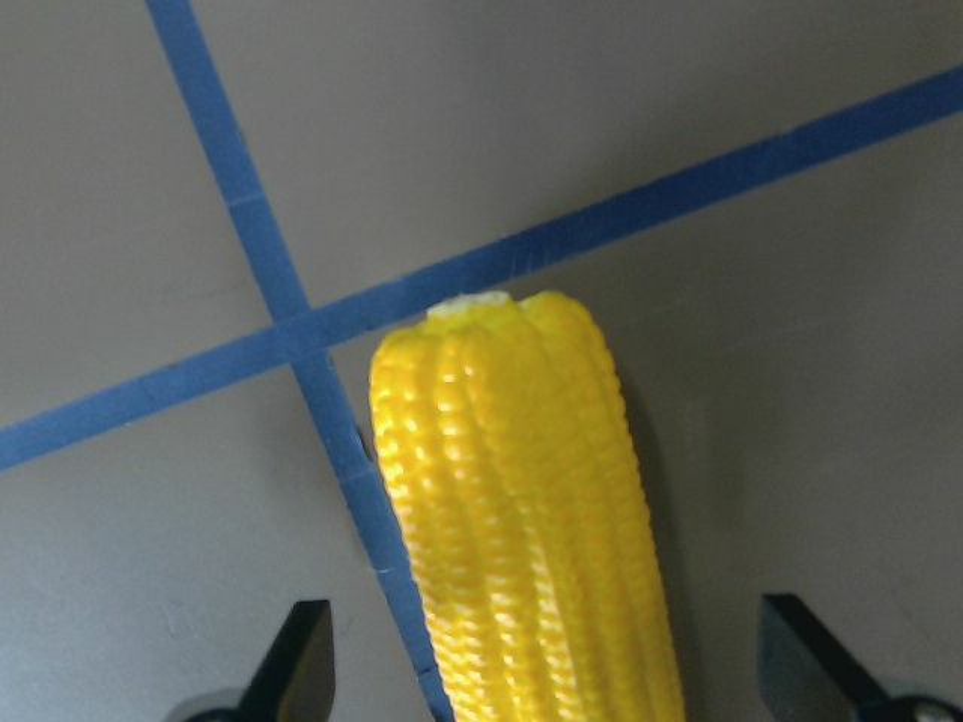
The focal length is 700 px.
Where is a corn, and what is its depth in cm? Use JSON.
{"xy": [506, 458], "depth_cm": 12.4}
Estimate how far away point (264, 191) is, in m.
0.16
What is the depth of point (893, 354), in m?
0.16
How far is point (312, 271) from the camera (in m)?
0.17
